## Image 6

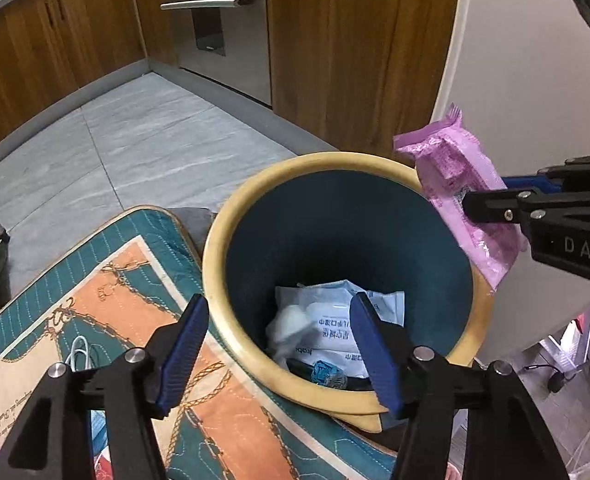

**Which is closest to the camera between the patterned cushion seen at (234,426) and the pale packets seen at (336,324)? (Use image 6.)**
It looks like the patterned cushion is nearer.

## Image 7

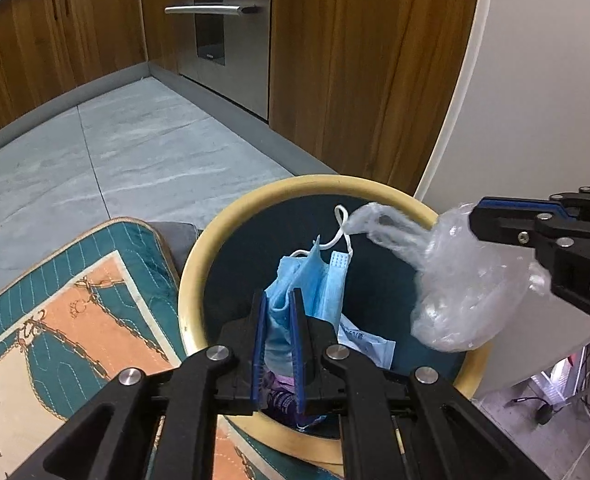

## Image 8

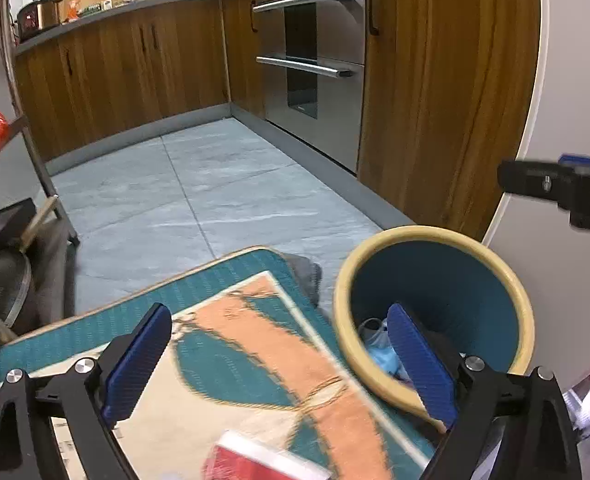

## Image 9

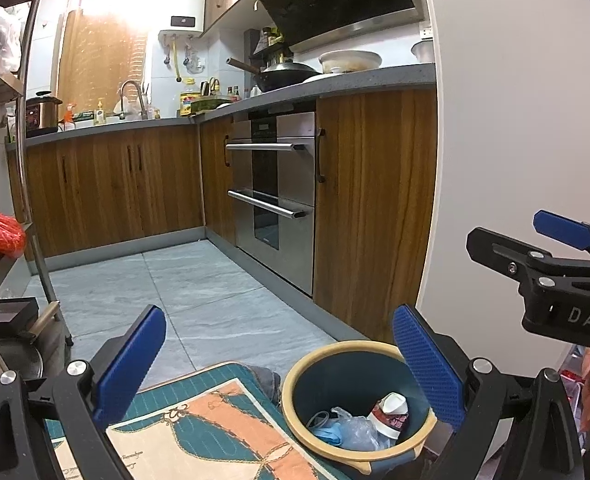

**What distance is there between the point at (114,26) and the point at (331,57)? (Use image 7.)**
Just about 125.4 centimetres.

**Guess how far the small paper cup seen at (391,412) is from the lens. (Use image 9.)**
Depth: 43.1 centimetres.

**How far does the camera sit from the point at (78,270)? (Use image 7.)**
It's roughly 21.3 centimetres from the lens.

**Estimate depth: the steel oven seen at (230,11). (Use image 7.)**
The depth is 45.3 centimetres.

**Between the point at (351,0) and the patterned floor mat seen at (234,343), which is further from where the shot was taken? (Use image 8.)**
I'd go with the point at (351,0).

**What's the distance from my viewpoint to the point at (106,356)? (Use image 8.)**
I'd estimate 6.8 centimetres.

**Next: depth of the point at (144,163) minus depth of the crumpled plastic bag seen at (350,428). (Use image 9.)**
Just about 97.6 centimetres.

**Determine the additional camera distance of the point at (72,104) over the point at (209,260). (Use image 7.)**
It's 76.3 centimetres farther away.

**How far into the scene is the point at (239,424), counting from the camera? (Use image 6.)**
The camera is 16.9 centimetres from the point at (239,424).

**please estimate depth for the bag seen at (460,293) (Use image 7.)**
Roughly 13.2 centimetres from the viewpoint.

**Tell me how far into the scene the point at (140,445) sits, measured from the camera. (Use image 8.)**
18.7 centimetres, roughly.

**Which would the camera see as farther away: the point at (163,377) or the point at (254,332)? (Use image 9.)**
I think the point at (254,332).

